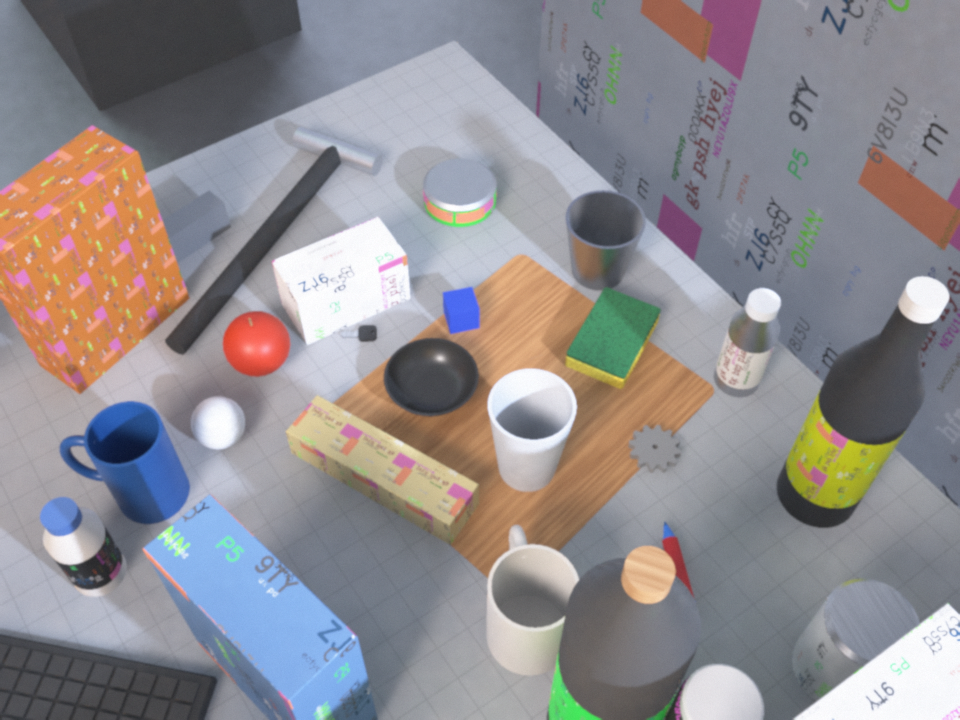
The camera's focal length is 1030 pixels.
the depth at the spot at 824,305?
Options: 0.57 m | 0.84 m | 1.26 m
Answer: 1.26 m
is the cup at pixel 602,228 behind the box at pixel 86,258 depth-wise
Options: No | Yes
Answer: Yes
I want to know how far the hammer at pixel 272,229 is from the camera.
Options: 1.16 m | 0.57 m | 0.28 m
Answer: 1.16 m
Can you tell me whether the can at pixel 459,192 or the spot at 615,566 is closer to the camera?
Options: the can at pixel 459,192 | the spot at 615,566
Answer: the spot at 615,566
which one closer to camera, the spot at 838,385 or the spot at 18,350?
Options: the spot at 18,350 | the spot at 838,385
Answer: the spot at 838,385
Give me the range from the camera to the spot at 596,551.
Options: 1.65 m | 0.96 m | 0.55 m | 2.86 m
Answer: 0.96 m
